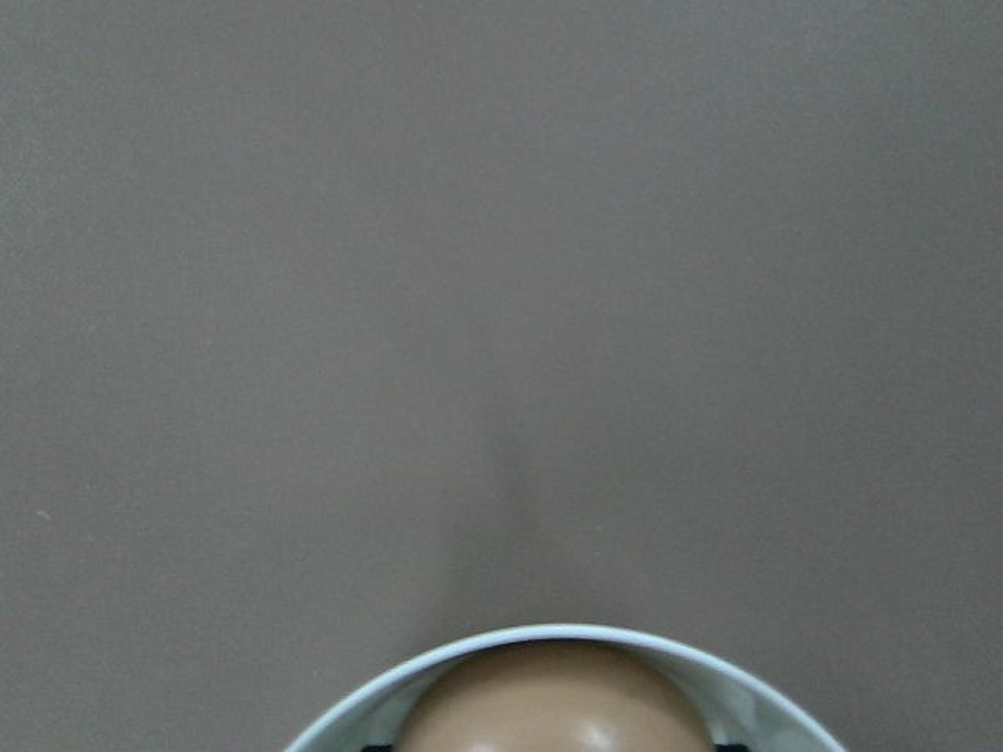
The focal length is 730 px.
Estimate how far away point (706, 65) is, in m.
0.178
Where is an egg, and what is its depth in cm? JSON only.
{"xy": [549, 696], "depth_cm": 13.1}
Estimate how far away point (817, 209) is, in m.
0.175
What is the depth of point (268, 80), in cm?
17.6
